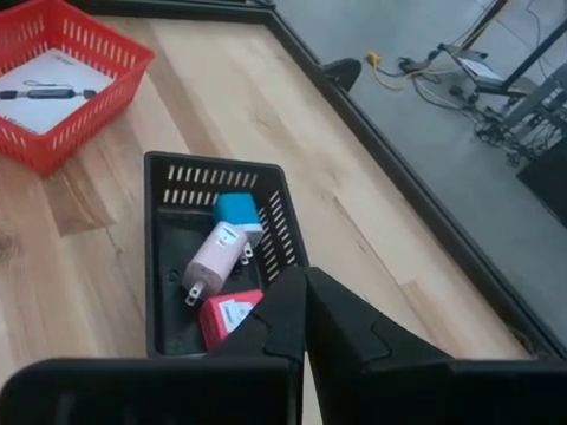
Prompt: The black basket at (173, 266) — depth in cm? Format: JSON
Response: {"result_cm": 29.2}

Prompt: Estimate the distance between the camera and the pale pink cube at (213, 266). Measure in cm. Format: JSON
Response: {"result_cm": 25.7}

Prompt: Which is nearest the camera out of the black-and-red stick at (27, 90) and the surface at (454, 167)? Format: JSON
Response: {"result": "black-and-red stick at (27, 90)"}

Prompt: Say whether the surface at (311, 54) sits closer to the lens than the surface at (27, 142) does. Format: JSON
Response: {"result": false}

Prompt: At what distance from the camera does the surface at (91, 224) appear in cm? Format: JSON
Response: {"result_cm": 28.6}

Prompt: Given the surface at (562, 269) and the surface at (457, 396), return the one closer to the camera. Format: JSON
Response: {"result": "surface at (457, 396)"}

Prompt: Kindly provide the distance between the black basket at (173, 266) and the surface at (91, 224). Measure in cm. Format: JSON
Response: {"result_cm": 7.0}

